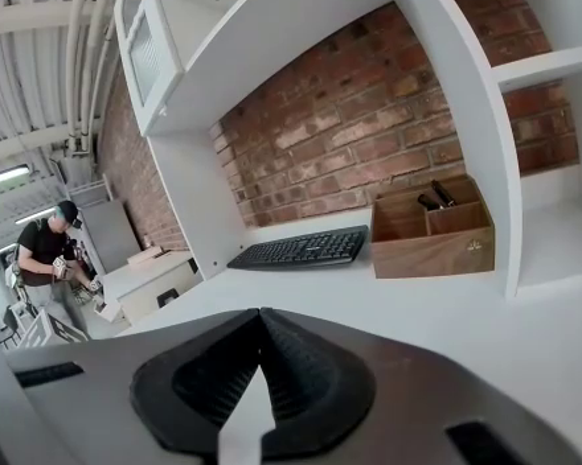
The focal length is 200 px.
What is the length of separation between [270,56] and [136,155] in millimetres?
1575

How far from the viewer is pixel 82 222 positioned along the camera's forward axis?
5.125 feet

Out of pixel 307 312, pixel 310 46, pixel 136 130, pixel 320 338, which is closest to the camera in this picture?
pixel 320 338

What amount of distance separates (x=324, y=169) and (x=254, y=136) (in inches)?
11.16

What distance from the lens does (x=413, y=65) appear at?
342 mm

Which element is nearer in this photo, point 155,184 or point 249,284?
point 249,284

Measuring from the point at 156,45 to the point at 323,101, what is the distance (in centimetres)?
45.4

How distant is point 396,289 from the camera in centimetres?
31.1

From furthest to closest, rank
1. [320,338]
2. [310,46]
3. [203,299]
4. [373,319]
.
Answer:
1. [203,299]
2. [310,46]
3. [373,319]
4. [320,338]

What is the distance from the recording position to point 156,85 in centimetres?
33.5

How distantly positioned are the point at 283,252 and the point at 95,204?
11.176ft

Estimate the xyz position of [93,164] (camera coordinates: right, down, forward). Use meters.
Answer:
(-3.553, -1.170, 2.441)

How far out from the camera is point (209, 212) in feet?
2.12

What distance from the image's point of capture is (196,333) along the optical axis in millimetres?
79

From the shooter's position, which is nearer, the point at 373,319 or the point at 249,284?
the point at 373,319

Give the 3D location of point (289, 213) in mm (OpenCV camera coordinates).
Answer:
(-6, -68, 715)

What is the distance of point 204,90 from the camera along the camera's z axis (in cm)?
39.5

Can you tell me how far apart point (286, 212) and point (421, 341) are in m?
0.58

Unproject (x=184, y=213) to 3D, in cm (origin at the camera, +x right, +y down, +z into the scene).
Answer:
(-33.4, -5.6, 57.1)

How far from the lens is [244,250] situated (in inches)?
29.59

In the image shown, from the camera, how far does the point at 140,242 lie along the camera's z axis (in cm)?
214.3

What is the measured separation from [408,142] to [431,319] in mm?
398

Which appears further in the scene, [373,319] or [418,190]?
[418,190]
